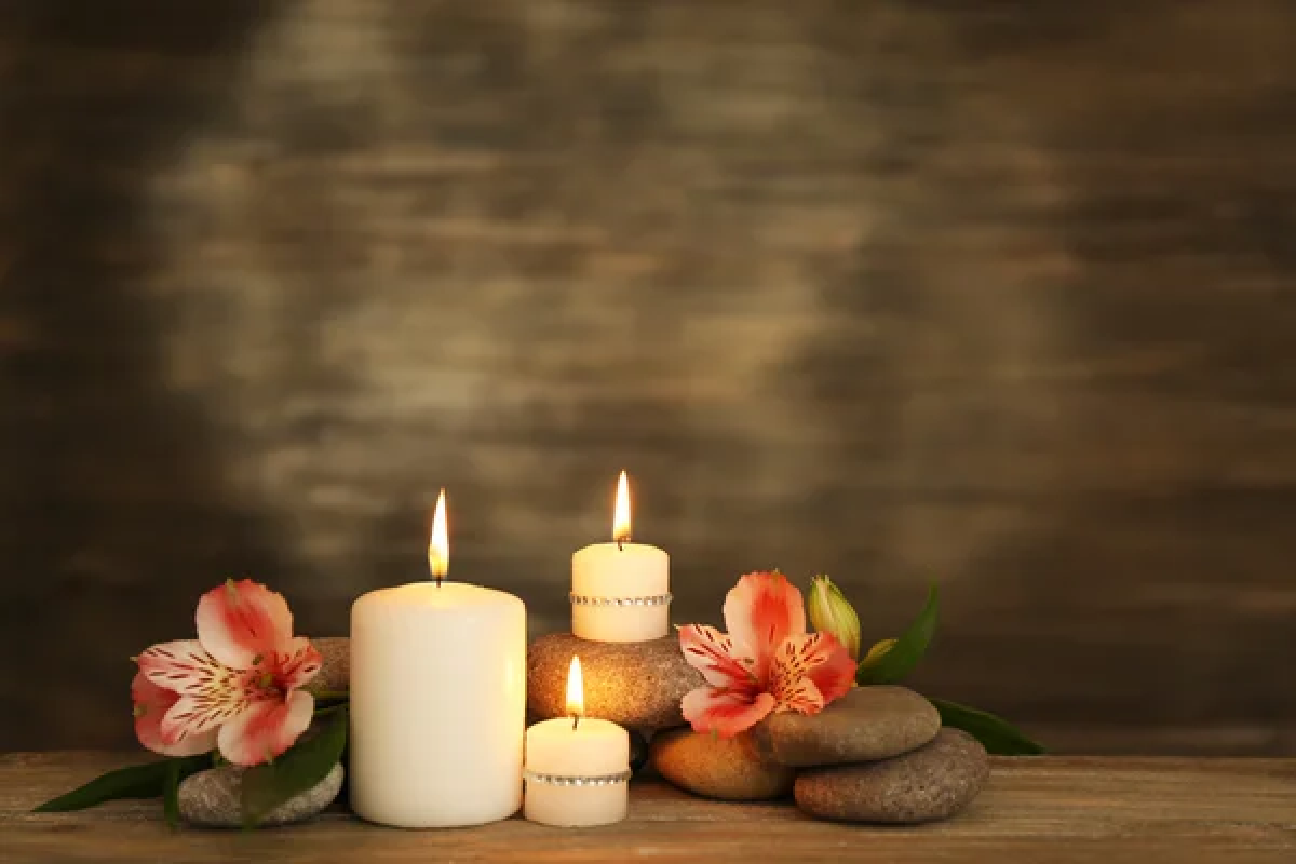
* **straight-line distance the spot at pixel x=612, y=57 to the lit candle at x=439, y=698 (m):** 0.345
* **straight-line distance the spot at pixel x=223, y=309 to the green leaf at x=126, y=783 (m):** 0.257
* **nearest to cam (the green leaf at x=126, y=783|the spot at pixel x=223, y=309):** green leaf at x=126, y=783
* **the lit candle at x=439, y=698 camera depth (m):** 0.927
